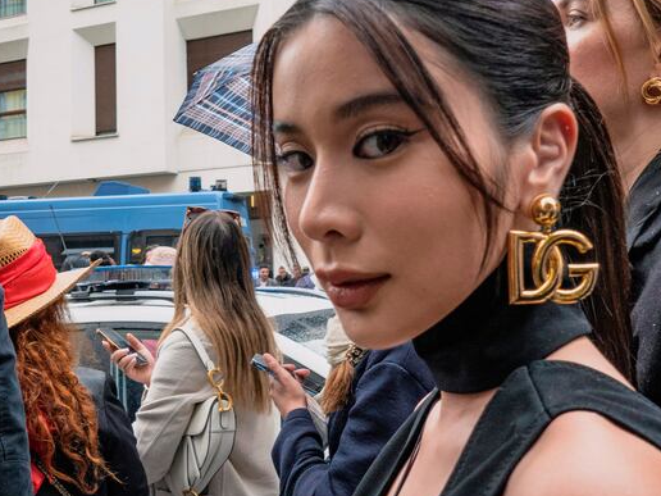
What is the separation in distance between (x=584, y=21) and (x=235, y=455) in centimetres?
244

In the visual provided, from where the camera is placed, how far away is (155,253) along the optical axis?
357 inches

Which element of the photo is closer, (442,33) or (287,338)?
(442,33)

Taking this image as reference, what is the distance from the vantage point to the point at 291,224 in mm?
1075

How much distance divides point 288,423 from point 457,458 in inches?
64.7

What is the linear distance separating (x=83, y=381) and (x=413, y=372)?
4.47 feet

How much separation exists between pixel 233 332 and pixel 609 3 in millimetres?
2225

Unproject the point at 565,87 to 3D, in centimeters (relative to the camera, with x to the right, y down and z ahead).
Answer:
(31, -21, 104)

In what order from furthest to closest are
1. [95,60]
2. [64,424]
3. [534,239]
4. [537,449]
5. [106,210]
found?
1. [95,60]
2. [106,210]
3. [64,424]
4. [534,239]
5. [537,449]

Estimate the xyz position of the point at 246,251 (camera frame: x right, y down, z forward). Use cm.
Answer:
(-37, 2, 364)

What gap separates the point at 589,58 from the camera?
163 cm

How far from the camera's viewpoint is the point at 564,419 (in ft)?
2.58

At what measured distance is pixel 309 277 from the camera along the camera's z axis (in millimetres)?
11396

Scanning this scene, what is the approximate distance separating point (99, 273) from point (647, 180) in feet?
24.9

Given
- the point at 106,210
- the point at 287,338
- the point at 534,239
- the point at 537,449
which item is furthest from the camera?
the point at 106,210

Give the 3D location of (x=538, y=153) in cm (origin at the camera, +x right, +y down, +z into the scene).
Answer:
(25, -12, 97)

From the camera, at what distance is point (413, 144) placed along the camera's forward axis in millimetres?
912

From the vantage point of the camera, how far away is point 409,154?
91 centimetres

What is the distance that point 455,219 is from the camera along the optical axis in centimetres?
90

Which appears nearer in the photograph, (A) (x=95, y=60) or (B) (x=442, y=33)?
(B) (x=442, y=33)

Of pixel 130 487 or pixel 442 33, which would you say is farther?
pixel 130 487

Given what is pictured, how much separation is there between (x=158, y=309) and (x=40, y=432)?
2.25 m

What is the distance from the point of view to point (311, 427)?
2522 mm
